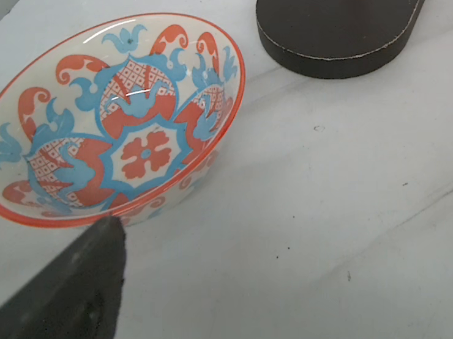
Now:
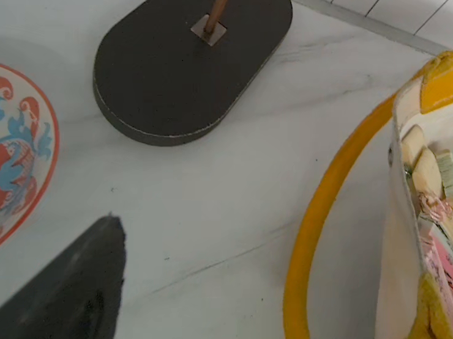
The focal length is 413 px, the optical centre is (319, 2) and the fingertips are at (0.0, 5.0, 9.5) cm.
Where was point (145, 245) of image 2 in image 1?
[372, 174]
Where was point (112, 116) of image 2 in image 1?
[289, 56]
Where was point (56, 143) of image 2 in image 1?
[240, 63]
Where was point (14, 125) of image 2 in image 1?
[198, 74]
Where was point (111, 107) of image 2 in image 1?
[286, 46]
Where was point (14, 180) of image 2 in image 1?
[212, 127]
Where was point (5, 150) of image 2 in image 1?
[196, 106]
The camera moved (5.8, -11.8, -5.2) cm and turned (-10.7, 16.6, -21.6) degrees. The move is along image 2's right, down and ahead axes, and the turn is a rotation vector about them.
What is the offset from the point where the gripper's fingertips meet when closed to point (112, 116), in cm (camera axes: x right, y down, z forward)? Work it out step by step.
In image 1: (289, 56)
Lens distortion: small
Without the rotation = (289, 56) rotated by (10.7, -16.6, 21.6) degrees = (161, -58)
Disparity in y = -58 - 116 = -174 px
Pixels from centre = -58 - 2 = -60 px
Depth = (focal length * move down - pixels from centre * move ahead) / disparity = (413 * (-11.8) - (-60) * (-5.2)) / (-174) = (-4873.4 - 312) / (-174) = -5185.4 / (-174) = 29.8 cm
Right of the camera ≈ -15.0 cm
Down from the camera ≈ 7.8 cm
Offset = (right, down, depth) - fingertips = (-15.0, 7.8, 29.8) - (0.0, 5.0, 9.5) = (-15.0, 2.8, 20.3) cm
Between the fingers? no
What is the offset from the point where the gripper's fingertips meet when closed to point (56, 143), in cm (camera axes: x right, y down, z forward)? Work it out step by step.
In image 1: (240, 63)
Lens distortion: small
Without the rotation = (240, 63) rotated by (10.7, -16.6, 21.6) degrees = (103, -72)
Disparity in y = -72 - 143 = -215 px
Pixels from centre = -72 - 2 = -74 px
Depth = (focal length * move down - pixels from centre * move ahead) / disparity = (413 * (-11.8) - (-74) * (-5.2)) / (-215) = (-4873.4 - 384.8) / (-215) = -5258.2 / (-215) = 24.5 cm
Right of the camera ≈ -15.8 cm
Down from the camera ≈ 7.9 cm
Offset = (right, down, depth) - fingertips = (-15.8, 7.9, 24.5) - (0.0, 5.0, 9.5) = (-15.8, 2.9, 15.0) cm
Between the fingers? no
